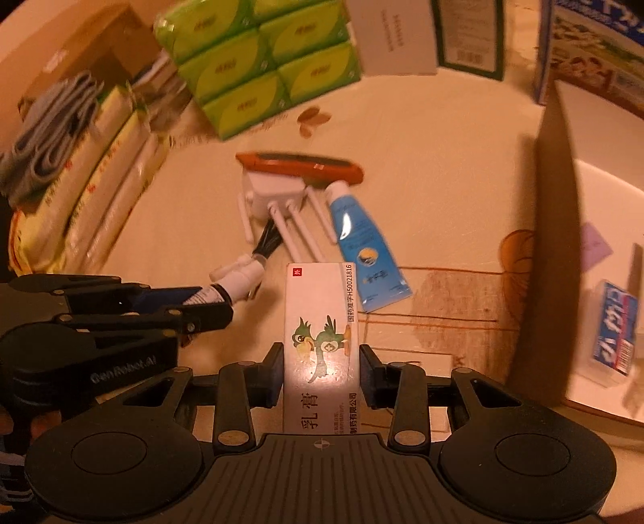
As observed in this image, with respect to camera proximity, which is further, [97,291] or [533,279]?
[533,279]

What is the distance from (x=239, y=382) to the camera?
84mm

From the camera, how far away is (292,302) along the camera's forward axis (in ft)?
0.492

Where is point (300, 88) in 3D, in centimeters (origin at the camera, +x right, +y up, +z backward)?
(-3.3, 31.7, -42.6)

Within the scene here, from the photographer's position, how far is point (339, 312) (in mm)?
147

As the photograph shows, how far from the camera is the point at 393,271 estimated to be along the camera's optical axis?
0.269 meters

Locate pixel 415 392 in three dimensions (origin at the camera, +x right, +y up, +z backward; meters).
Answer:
(0.027, -0.032, -0.079)

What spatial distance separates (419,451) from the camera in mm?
53

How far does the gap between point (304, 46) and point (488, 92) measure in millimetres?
303

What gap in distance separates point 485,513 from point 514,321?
0.779ft

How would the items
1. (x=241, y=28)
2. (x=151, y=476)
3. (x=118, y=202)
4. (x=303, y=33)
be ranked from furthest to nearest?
(x=118, y=202), (x=303, y=33), (x=241, y=28), (x=151, y=476)

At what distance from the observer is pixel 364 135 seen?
0.373 m

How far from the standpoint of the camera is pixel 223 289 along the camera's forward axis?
19.6 cm

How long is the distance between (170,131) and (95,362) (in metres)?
0.639

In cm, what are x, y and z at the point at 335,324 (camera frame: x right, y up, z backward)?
(0.7, -2.2, -14.4)

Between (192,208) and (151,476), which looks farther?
(192,208)

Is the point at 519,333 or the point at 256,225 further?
the point at 256,225

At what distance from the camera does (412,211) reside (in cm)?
30.0

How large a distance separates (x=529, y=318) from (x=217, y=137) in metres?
0.536

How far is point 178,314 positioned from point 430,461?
14.1cm

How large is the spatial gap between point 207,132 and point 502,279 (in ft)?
1.784

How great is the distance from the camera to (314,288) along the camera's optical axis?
0.152m

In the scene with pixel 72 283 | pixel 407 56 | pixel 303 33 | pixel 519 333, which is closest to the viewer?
pixel 72 283
